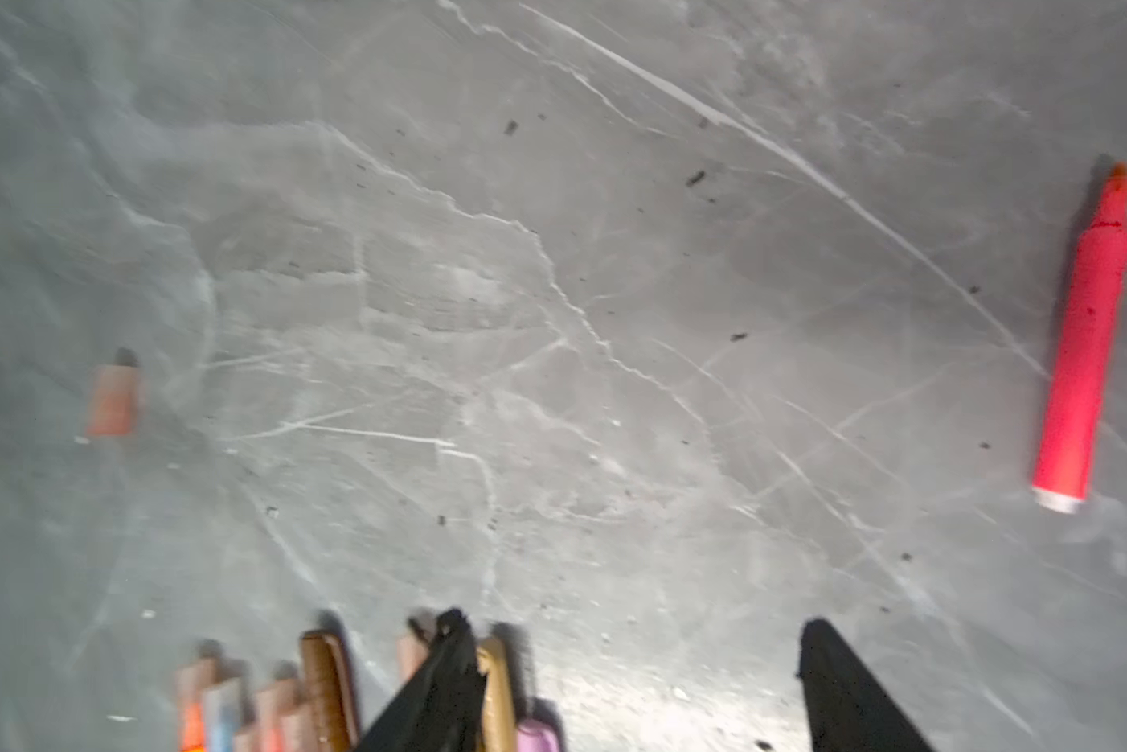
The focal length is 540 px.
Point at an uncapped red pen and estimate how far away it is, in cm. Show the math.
Position in the image: (1083, 342)
Edges: (1054, 510), (1117, 163)
Span in pixels = √((1117 - 1054)² + (510 - 163)²) = 353 px
Actual span ≈ 12.6 cm
Distance = focal length · actual span / span in pixels = 540 · 12.6 / 353 = 19.3 cm
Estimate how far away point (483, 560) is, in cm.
25.0
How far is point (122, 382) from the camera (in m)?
0.309
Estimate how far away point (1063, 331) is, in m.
0.205
